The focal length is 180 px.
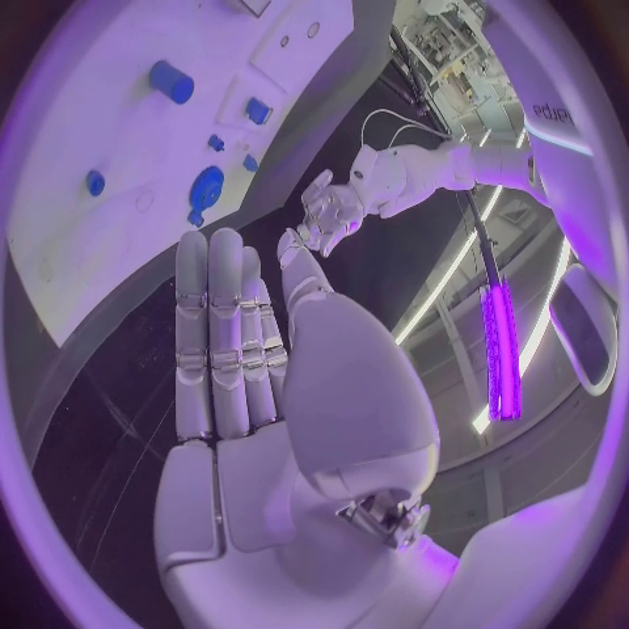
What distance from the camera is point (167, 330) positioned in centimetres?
59.7

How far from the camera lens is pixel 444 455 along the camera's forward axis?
150.6cm

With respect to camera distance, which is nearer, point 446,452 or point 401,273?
point 401,273

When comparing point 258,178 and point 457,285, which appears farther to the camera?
point 457,285

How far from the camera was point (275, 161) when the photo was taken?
364mm

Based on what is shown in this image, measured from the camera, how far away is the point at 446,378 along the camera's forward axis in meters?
2.159

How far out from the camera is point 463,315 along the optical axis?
2.322 meters

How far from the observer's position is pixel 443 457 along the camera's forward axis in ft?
4.887

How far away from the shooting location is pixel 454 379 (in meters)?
2.046

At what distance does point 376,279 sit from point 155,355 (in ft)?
4.233

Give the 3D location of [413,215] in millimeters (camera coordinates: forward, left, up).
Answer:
(1028, -727, 547)

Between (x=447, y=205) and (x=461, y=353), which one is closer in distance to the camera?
(x=447, y=205)

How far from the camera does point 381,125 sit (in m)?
0.620

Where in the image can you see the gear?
(205, 188)

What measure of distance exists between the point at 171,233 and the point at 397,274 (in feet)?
4.244

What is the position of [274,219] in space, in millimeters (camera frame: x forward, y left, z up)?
(924, 191, 424)

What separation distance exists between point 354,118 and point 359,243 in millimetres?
588

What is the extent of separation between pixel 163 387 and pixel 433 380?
315.3 centimetres
